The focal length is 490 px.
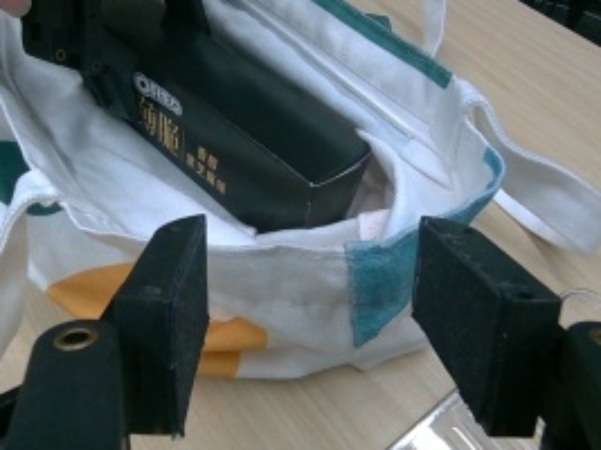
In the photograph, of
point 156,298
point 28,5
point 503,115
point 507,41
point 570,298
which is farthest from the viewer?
point 507,41

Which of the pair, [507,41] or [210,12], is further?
[507,41]

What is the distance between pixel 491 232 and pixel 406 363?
101 mm

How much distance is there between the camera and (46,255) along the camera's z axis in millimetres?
211

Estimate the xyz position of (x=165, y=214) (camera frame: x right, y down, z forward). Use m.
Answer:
(-0.063, -0.005, 0.223)

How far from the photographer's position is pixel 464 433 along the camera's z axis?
0.218 m

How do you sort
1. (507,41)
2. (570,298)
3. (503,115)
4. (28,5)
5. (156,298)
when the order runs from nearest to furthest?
(156,298) < (28,5) < (570,298) < (503,115) < (507,41)

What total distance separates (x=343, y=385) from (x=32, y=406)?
0.610 ft

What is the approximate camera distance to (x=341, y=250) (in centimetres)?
13.7

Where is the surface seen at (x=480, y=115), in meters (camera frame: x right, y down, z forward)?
(0.069, -0.042, 0.192)

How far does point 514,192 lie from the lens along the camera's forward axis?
0.219 meters

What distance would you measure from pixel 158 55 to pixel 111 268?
0.117 metres

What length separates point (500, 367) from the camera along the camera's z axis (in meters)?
0.076

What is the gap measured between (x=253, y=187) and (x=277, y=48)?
85 mm

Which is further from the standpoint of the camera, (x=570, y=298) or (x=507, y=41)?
(x=507, y=41)

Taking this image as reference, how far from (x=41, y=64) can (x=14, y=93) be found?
5.7 cm

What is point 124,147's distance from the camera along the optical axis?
0.276 metres

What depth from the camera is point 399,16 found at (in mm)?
411

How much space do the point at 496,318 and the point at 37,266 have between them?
0.194 meters

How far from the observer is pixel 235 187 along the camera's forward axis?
246 millimetres

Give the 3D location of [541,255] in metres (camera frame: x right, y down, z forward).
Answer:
(0.135, 0.017, 0.283)

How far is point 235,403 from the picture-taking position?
21.3 cm

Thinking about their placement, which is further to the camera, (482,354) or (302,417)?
(302,417)
